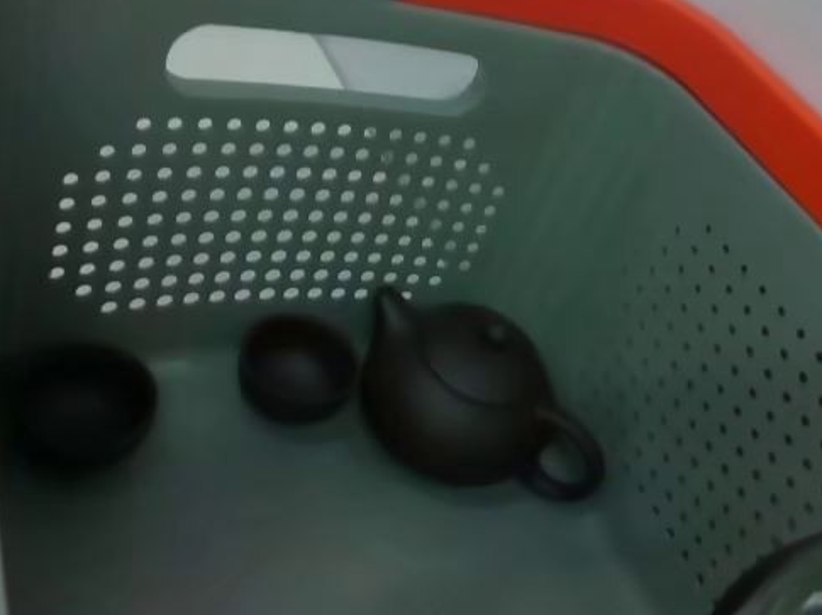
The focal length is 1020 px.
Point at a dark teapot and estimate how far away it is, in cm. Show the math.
Position in the image: (455, 387)
Opposite edges: (363, 373), (573, 417)
Size in pixels = √((573 - 363)² + (417 - 373)²) = 215 px
Physical size ≈ 8.7 cm
Depth = focal length · physical size / size in pixels = 1020 · 8.7 / 215 = 41.3 cm
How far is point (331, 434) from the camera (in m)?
0.41
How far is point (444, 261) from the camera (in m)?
0.43
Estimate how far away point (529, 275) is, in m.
0.43
